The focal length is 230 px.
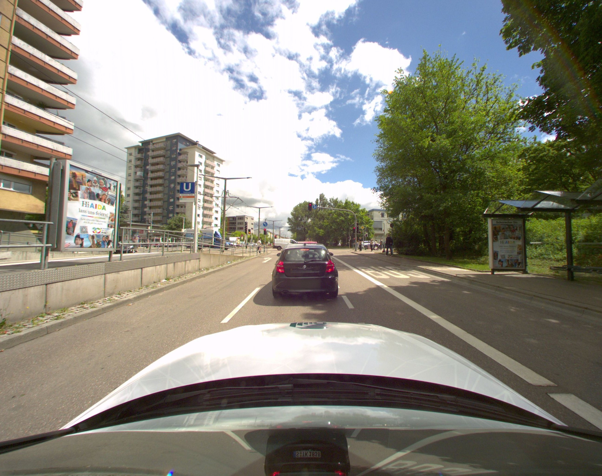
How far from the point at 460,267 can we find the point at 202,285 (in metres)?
11.5

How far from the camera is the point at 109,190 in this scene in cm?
565

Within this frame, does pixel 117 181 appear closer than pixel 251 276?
Yes

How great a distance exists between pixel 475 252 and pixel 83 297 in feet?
70.9

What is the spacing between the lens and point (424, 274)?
9.45 m

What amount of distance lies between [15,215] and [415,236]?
123ft

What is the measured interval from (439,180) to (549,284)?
10.2 m

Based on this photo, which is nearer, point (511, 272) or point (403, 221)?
point (511, 272)

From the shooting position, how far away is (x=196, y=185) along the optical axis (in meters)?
10.2

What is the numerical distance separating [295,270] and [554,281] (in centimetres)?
849

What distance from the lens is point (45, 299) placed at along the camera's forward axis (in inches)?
165

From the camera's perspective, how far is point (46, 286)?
165 inches

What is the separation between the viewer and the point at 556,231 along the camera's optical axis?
1276 cm

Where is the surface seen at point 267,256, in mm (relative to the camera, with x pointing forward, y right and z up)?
(21622, -3597, -1887)

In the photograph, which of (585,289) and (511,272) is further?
(511,272)

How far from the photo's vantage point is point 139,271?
6567 millimetres

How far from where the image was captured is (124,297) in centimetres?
555

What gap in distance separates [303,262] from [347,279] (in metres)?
3.56

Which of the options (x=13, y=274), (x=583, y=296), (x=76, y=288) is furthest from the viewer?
(x=583, y=296)

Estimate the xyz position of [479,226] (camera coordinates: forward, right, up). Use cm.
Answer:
(1338, 1032, 60)

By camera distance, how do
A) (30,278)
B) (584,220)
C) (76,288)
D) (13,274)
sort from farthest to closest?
(584,220), (76,288), (30,278), (13,274)

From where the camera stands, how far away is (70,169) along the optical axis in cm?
475

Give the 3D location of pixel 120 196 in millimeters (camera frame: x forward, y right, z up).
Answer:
(6017, -4922, 1042)
